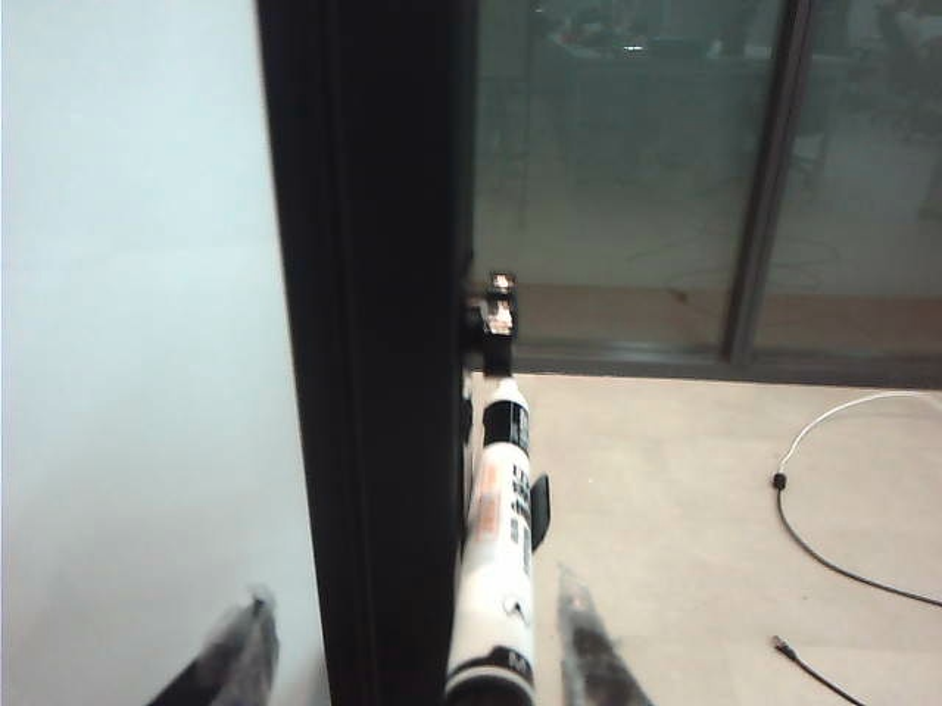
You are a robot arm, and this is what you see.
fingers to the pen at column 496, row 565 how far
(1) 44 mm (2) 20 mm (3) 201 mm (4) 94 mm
(1)
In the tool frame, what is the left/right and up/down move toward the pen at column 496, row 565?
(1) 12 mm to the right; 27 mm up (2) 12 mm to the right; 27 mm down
(2)
